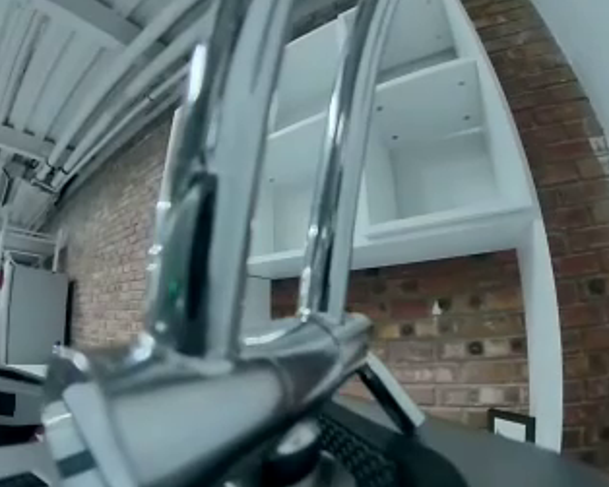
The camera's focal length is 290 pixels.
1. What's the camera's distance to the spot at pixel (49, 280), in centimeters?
205.0 cm from the camera.
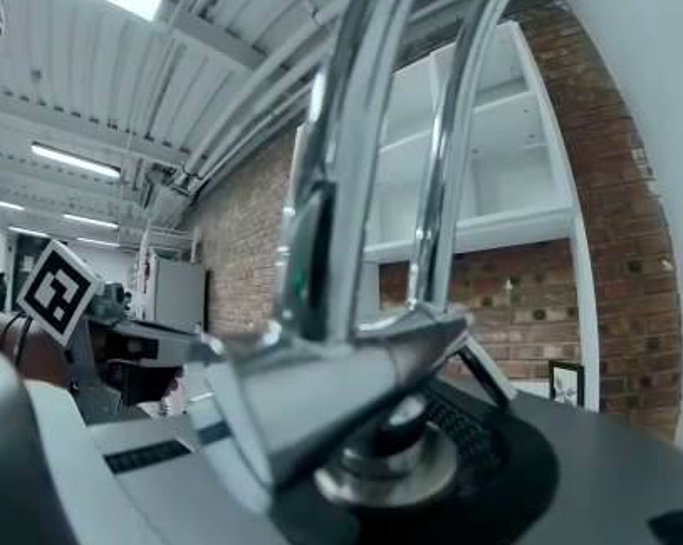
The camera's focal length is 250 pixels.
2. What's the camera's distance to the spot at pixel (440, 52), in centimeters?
59.0 cm from the camera.
